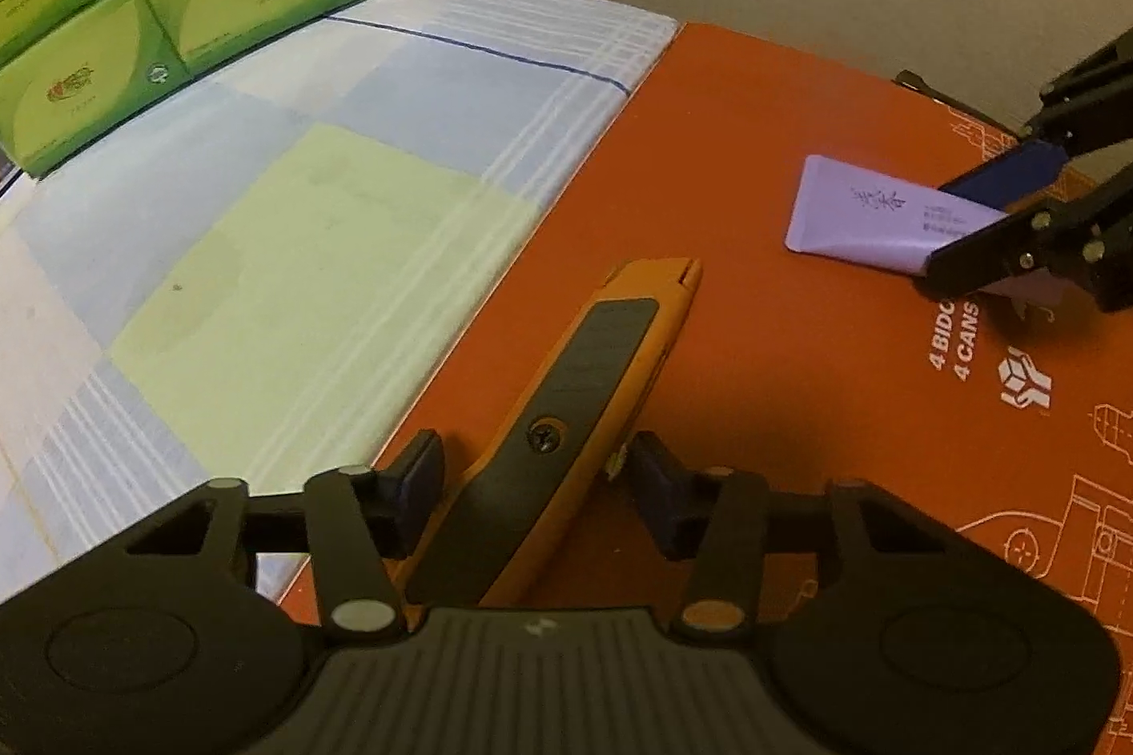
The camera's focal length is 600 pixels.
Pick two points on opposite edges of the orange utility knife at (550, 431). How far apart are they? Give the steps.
True span ≈ 3.0 cm
Edge pixels: (512, 407), (603, 466)
Apparent span = √((603 − 512)² + (466 − 407)²) = 108 px
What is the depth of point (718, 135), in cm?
23.3
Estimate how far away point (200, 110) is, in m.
0.286
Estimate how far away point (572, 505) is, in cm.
15.0
